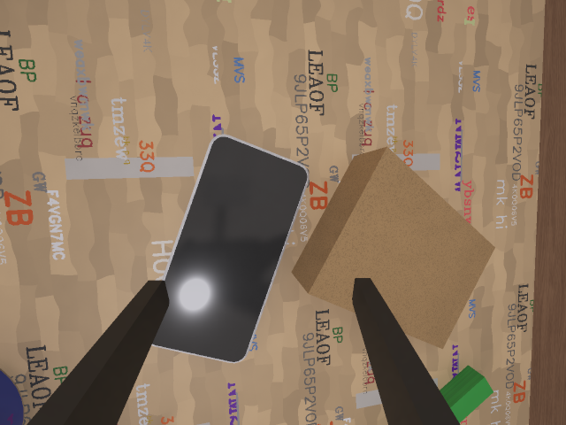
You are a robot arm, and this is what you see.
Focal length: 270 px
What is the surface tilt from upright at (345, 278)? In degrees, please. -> 74
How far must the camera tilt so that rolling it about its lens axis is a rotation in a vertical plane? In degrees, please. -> 78
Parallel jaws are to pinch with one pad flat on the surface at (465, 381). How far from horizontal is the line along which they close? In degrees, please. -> 0
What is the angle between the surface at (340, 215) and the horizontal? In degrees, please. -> 90
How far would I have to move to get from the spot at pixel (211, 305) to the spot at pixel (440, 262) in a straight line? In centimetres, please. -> 17.8
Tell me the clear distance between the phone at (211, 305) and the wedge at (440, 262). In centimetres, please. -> 1.3
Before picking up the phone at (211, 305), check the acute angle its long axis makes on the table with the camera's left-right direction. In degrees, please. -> 70
